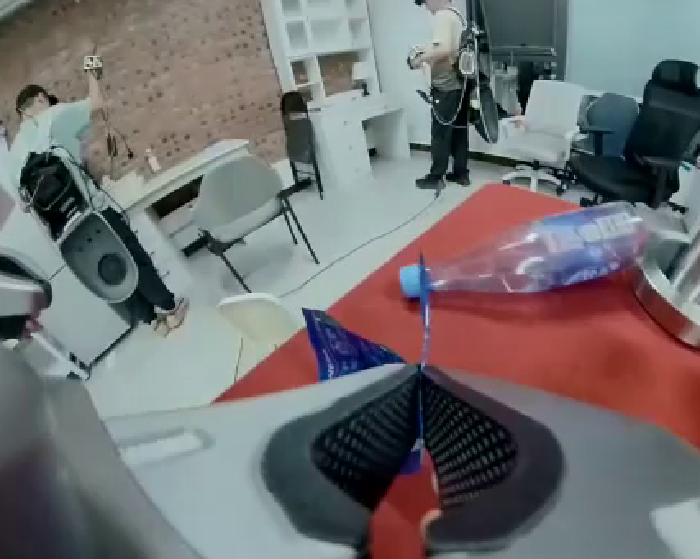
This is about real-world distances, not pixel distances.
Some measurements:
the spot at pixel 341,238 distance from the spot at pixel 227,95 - 163 centimeters
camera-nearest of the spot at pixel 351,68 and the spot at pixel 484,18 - The spot at pixel 484,18
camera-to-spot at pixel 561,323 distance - 16 centimeters
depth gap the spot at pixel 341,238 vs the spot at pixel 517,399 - 166 centimeters
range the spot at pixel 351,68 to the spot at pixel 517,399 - 311 centimeters
